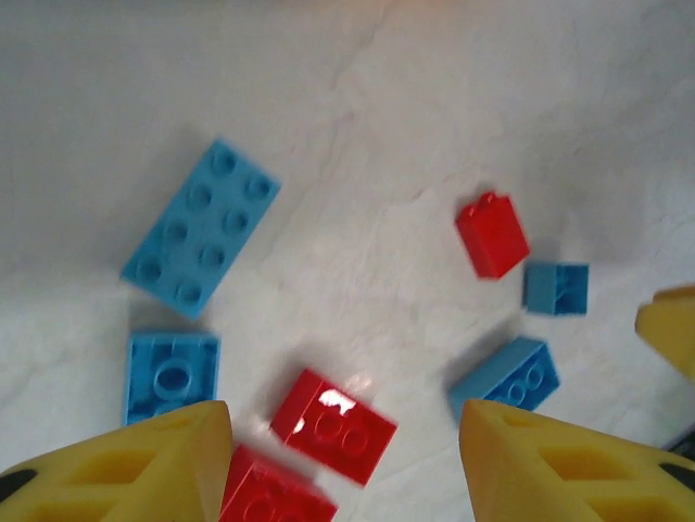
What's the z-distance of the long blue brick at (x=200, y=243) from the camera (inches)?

about 6.3 in

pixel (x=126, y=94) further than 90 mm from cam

yes

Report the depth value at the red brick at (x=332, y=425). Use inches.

about 7.3 in

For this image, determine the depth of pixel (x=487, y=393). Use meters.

about 0.223 m

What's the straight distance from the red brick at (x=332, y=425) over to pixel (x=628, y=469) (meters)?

about 0.138 m

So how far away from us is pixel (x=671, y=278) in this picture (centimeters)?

about 34.7 cm

